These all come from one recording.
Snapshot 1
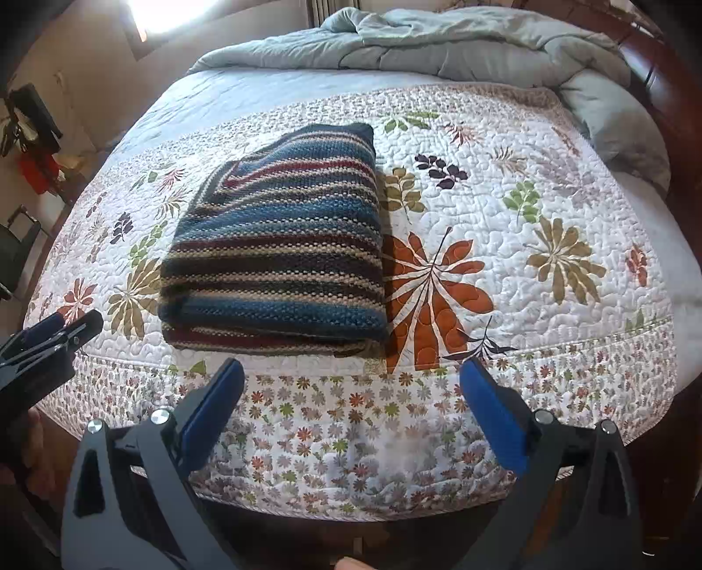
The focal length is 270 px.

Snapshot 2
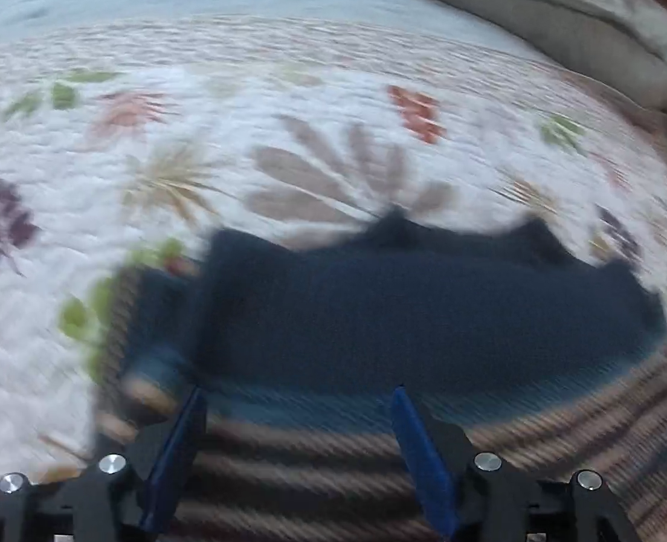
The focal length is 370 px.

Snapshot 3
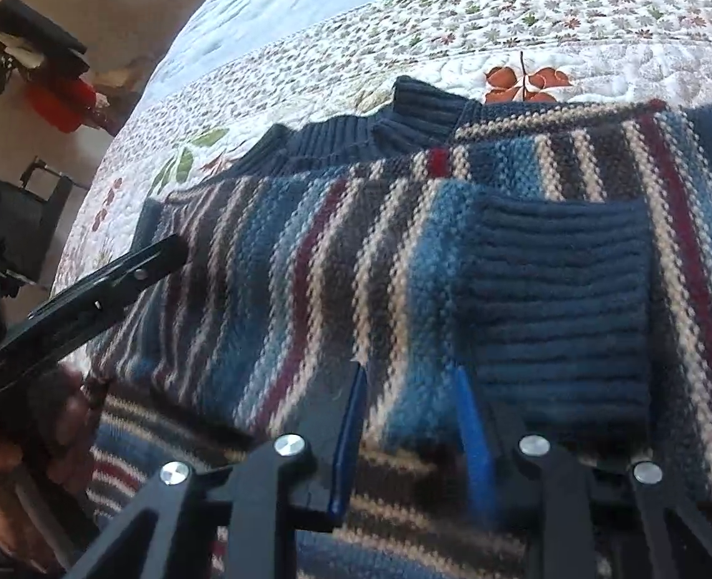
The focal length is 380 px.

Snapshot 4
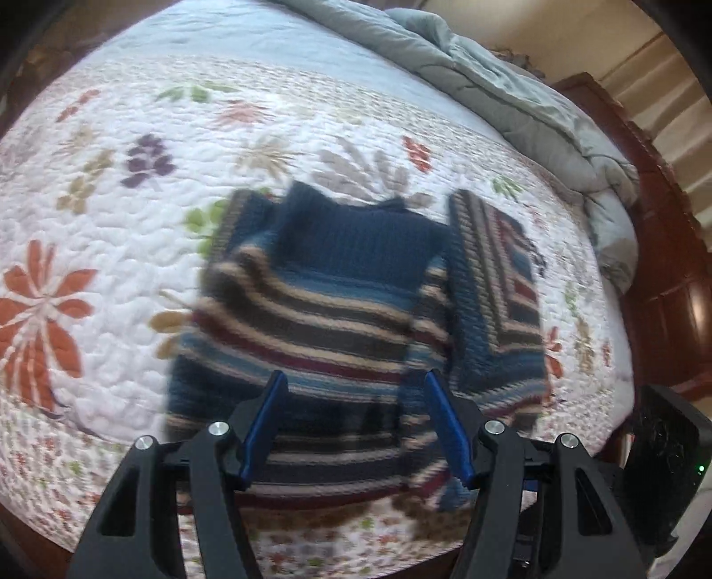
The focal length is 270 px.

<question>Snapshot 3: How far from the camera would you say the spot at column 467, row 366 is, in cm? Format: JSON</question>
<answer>{"estimate_cm": 13.0}</answer>
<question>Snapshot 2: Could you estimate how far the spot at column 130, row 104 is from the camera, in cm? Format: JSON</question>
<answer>{"estimate_cm": 27.6}</answer>
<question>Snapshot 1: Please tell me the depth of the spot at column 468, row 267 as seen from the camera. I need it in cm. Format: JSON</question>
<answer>{"estimate_cm": 28.0}</answer>
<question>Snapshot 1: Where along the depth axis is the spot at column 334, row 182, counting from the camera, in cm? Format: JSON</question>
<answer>{"estimate_cm": 24.8}</answer>
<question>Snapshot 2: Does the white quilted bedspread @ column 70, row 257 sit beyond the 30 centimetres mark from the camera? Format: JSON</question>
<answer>{"estimate": false}</answer>
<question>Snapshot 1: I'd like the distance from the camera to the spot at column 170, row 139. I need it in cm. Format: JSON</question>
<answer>{"estimate_cm": 60.3}</answer>
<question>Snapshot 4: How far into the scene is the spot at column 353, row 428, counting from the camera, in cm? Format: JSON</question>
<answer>{"estimate_cm": 18.9}</answer>
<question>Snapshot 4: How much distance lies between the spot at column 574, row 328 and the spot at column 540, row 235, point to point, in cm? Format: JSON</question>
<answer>{"estimate_cm": 20.5}</answer>
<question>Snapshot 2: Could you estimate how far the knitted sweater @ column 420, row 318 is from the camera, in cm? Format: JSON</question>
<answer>{"estimate_cm": 19.3}</answer>
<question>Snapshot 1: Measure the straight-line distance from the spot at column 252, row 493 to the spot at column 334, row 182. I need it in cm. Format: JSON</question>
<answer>{"estimate_cm": 32.5}</answer>
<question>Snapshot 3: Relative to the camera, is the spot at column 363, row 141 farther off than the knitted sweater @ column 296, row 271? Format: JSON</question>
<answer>{"estimate": true}</answer>
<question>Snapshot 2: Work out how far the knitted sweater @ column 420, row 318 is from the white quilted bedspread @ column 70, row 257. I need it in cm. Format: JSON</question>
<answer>{"estimate_cm": 21.9}</answer>
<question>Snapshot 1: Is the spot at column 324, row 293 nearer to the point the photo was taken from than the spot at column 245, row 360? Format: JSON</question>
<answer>{"estimate": true}</answer>
